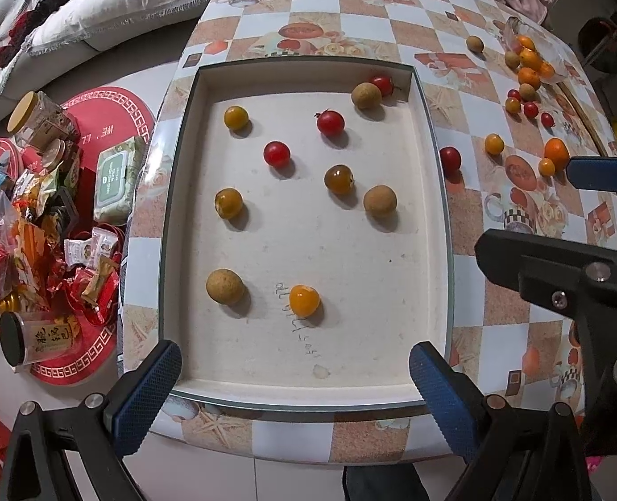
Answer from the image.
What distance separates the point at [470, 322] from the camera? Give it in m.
0.21m

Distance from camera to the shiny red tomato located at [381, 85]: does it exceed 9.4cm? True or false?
true

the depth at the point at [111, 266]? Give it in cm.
36cm

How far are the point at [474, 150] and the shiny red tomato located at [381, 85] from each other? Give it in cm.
11cm

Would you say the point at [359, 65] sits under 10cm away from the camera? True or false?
false

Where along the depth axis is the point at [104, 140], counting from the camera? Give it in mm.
456mm

